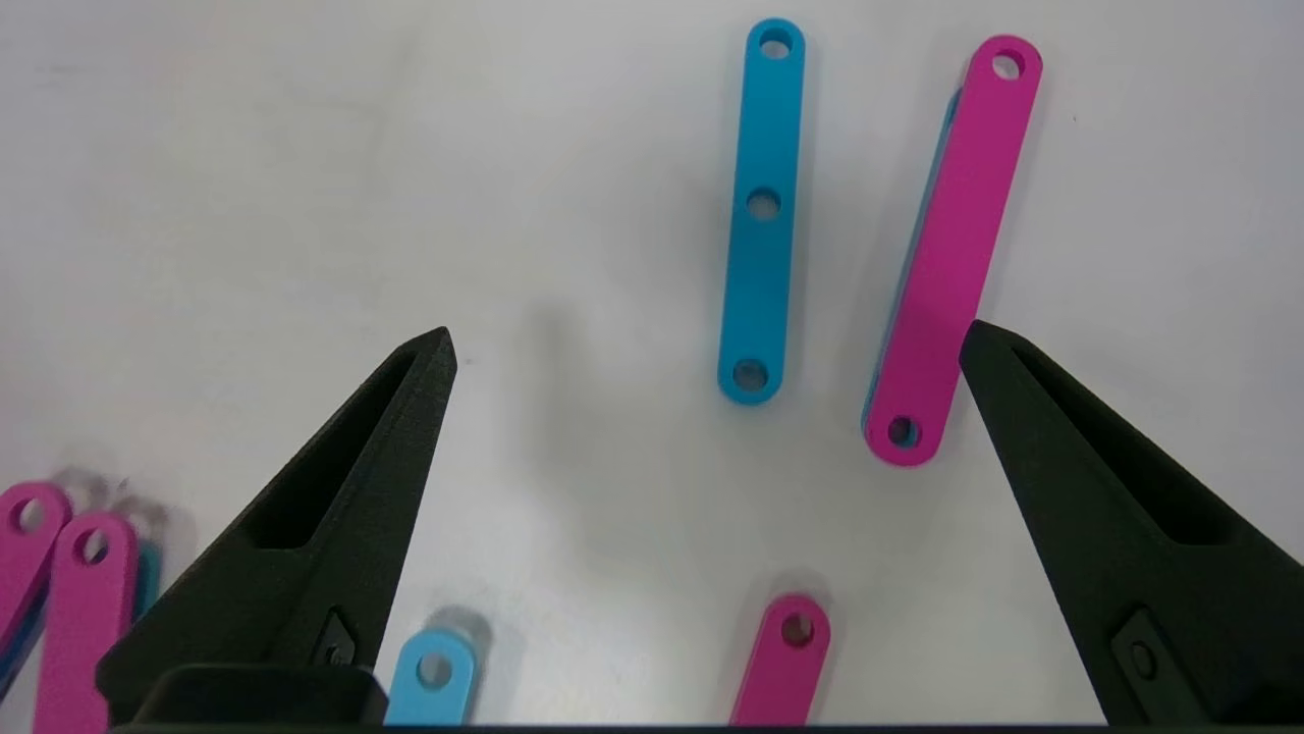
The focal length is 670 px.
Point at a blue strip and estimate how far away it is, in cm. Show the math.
Position in the image: (754, 329)
Edge pixels: (731, 208), (793, 214)
Apparent span = √((793 − 731)² + (214 − 208)²) = 62 px
True span ≈ 1.8 cm
Depth = focal length × true span / apparent span = 670 × 1.8 / 62 = 19.5 cm
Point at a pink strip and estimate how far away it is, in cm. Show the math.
Position in the image: (917, 383)
Edge pixels: (918, 240), (989, 260)
Apparent span = √((989 − 918)² + (260 − 240)²) = 74 px
True span ≈ 2.1 cm
Depth = focal length × true span / apparent span = 670 × 2.1 / 74 = 19.0 cm
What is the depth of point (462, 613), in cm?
18.3
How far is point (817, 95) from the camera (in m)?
0.205
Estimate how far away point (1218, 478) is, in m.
0.186
